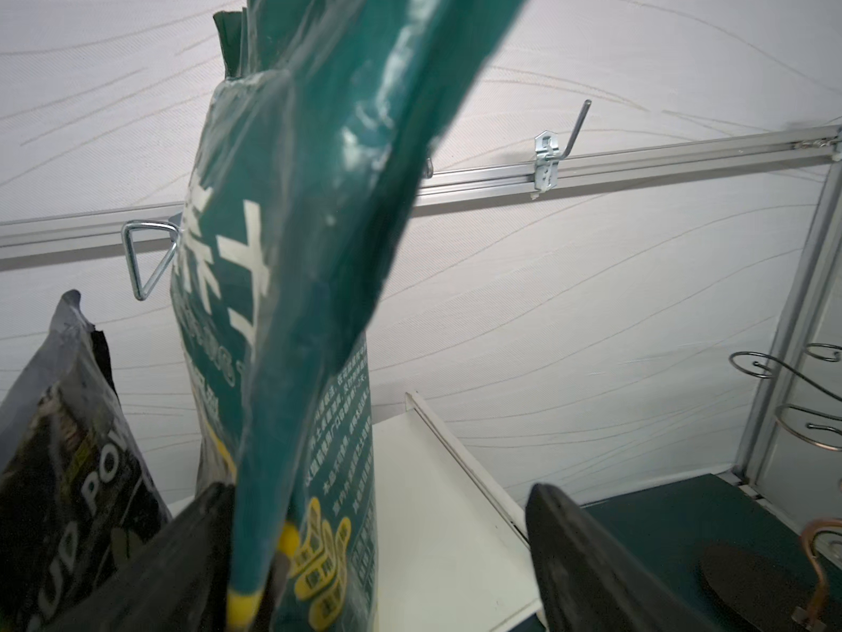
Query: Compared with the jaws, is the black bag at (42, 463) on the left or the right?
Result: left
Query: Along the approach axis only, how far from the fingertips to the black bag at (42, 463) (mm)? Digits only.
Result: 11
